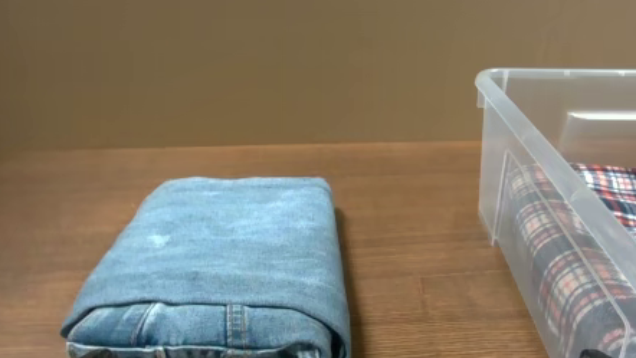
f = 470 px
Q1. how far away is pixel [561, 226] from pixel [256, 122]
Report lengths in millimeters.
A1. 433

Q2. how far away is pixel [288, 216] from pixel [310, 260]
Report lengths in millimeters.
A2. 64

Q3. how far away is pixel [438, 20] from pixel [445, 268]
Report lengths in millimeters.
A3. 311

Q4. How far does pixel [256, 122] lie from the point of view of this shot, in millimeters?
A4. 616

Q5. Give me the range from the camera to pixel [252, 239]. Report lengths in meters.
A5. 0.35

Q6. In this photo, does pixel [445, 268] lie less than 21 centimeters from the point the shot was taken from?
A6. no

